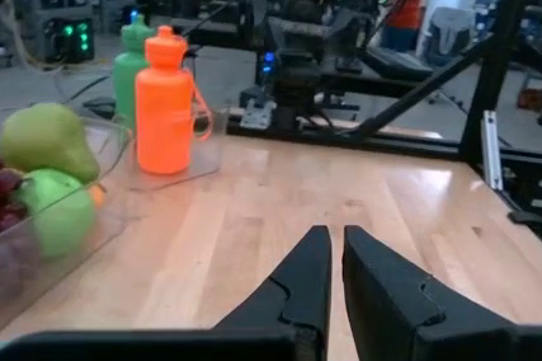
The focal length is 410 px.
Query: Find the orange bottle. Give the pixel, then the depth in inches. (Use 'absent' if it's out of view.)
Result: [164, 95], 21.0 in
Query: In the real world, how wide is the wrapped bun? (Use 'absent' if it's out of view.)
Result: absent
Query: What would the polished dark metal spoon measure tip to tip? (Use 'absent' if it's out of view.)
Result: absent
